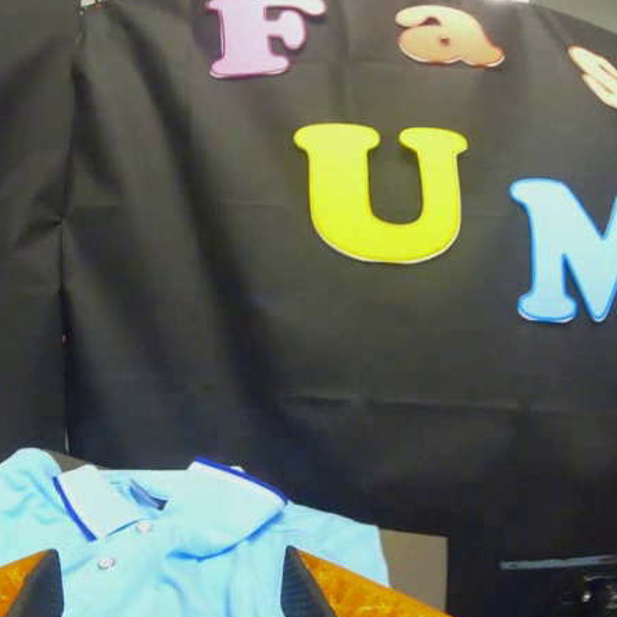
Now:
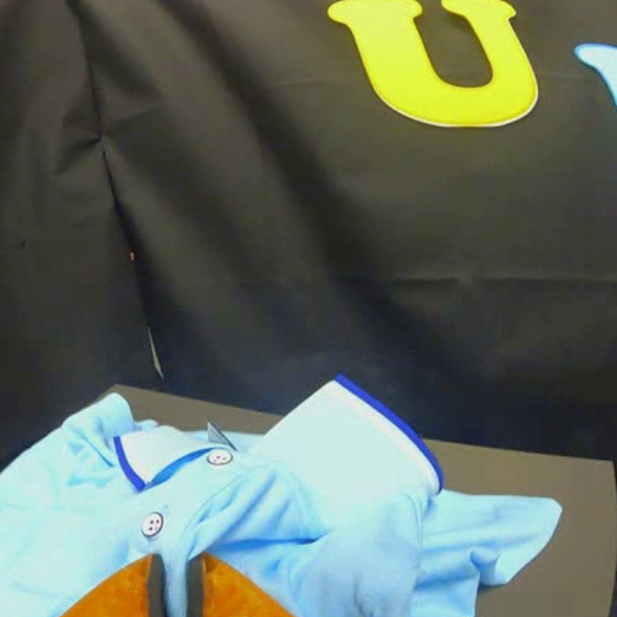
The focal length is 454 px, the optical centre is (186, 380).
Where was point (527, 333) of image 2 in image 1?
[408, 449]
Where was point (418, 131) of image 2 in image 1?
[340, 262]
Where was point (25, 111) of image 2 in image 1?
[5, 182]
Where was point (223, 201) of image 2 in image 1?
[153, 303]
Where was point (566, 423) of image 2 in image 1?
[440, 530]
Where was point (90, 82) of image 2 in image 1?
[67, 164]
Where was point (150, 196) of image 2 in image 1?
[90, 286]
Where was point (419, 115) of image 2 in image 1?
[344, 248]
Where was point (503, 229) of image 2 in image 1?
[399, 356]
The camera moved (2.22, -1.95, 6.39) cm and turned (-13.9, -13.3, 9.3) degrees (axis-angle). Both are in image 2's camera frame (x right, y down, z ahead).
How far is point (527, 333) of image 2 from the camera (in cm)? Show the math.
Match in image 1: (408, 449)
Lens distortion: too large to triangulate
Depth by eye ~ 57.5 cm
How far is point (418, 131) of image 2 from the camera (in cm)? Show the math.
Match in image 1: (340, 262)
Lens distortion: too large to triangulate
Depth by eye ~ 52.9 cm
